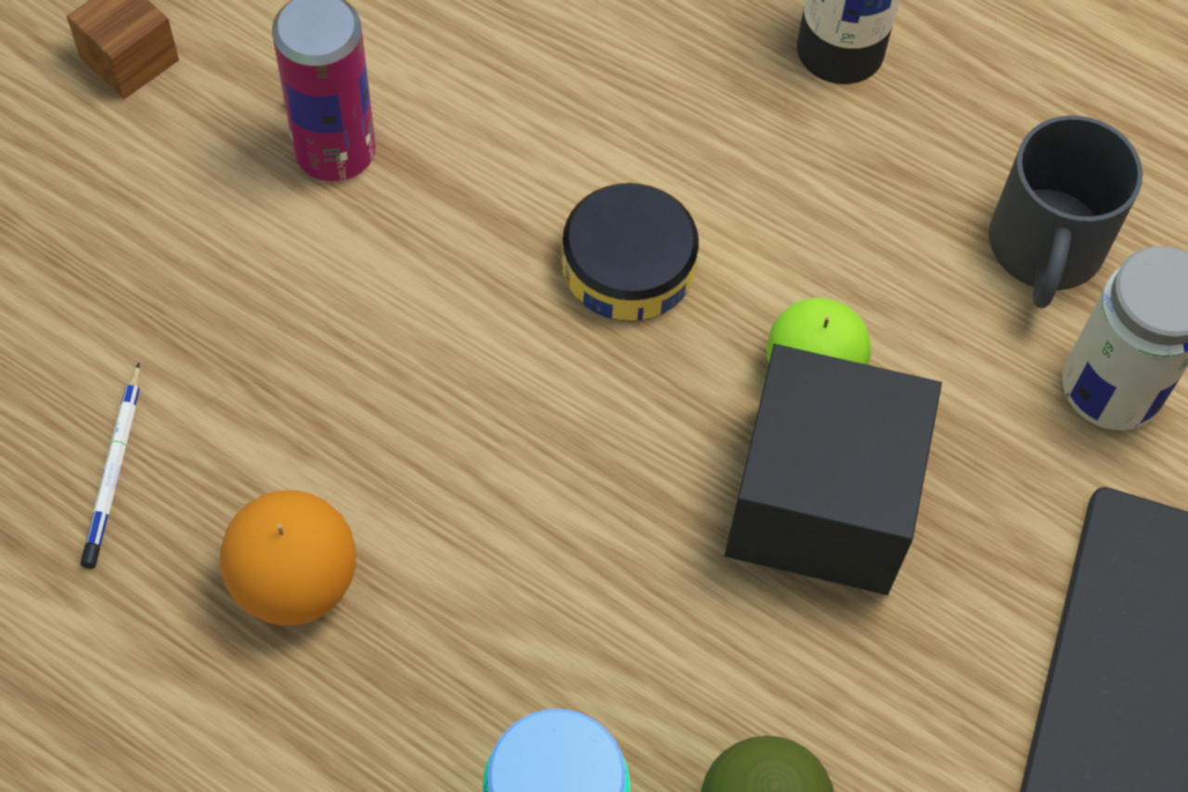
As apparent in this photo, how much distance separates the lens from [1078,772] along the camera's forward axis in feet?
3.646

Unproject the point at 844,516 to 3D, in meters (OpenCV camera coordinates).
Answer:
(0.138, 0.066, 1.097)

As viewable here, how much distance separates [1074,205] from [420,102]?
43.2 centimetres

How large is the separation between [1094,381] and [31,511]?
635 mm

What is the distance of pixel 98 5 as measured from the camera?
1286 millimetres

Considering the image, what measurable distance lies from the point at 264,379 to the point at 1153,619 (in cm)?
54.8

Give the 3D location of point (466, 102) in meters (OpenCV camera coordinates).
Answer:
(-0.084, -0.194, 1.317)

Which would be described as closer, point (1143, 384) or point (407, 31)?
point (1143, 384)

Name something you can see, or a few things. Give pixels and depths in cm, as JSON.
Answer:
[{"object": "mug", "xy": [1071, 184], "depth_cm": 128.3}, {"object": "block", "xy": [123, 42], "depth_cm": 127.4}]

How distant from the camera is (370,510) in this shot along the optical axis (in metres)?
1.183

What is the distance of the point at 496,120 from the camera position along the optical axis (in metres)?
1.311

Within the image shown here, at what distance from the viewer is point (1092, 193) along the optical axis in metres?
1.276

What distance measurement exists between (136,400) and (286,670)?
19.7cm

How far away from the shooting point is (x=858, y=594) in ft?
3.832

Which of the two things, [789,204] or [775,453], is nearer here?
[775,453]

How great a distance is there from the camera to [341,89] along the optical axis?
1.196m

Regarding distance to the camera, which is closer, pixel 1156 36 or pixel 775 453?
pixel 775 453

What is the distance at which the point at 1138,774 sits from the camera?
1.112m
